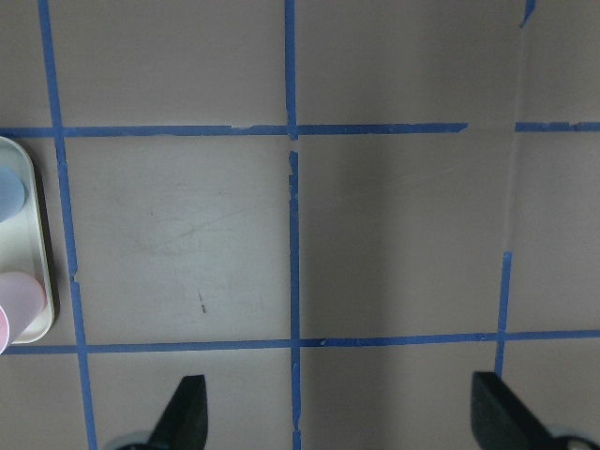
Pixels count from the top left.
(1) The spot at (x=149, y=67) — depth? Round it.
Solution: 17 in.
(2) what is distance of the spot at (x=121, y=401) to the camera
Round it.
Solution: 20 in.
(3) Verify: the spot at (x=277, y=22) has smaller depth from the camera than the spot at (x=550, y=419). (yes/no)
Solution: Yes.
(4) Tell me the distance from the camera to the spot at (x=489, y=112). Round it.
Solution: 18 in.
